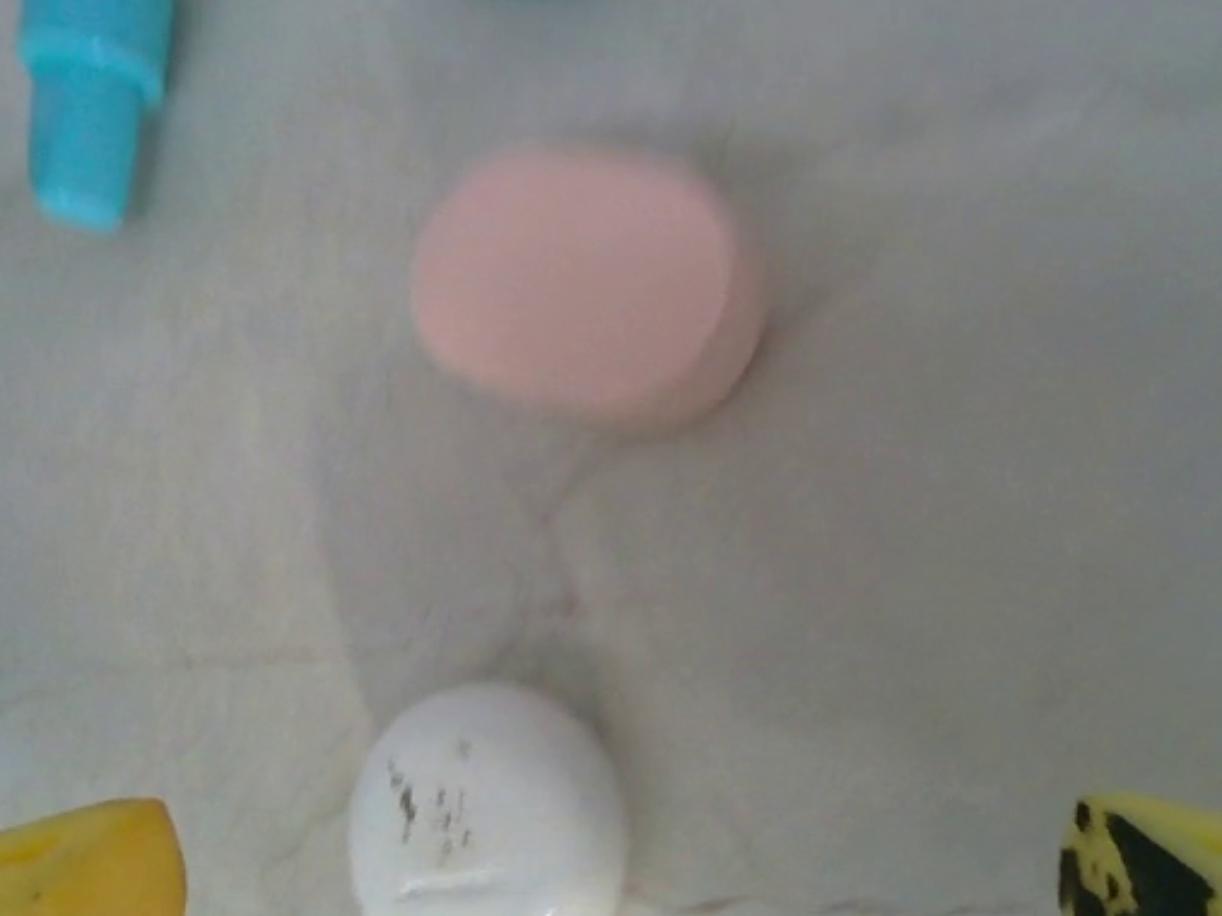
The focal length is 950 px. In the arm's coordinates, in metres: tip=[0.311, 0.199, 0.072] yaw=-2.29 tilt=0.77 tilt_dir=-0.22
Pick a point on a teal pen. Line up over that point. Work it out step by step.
Teal pen: pixel (97, 54)
Going straight down, the gripper lands at: (783, 786)
Gap right in the image ~ -0.146 m
Gap up in the image ~ 0.158 m
Image right, in the arm's axes = (cos(yaw), sin(yaw)) = (cos(-2.29), sin(-2.29)) = (-0.659, -0.752)
Image up, in the arm's axes = (-sin(yaw), cos(yaw)) = (0.752, -0.659)
Move = gap right * image right + gap up * image up = -0.146 * (-0.659, -0.752) + 0.158 * (0.752, -0.659) = (0.215, 0.006) m
New position = tip + move = (0.311, 0.199) + (0.215, 0.006) = (0.526, 0.205) m
Length of the move = sqrt(0.215**2 + 0.006**2) = 0.215 m
Lined up before the move (within 0.02 m)? 0.215 >= 0.02, so no
